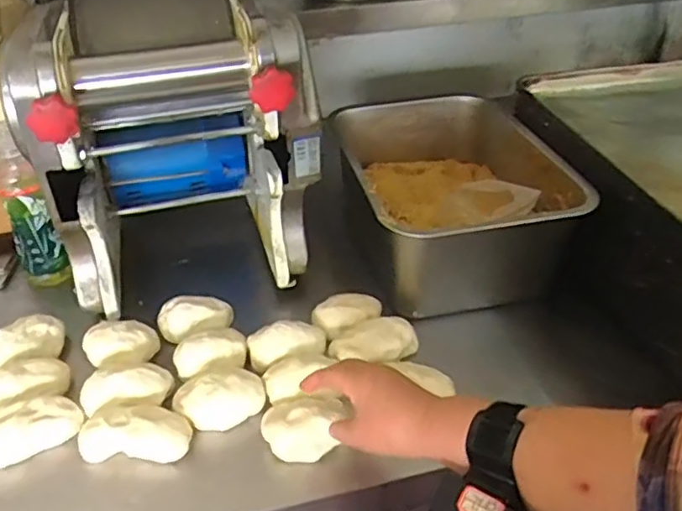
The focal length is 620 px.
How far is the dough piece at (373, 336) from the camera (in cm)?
70.0
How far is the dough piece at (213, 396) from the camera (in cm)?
64.8
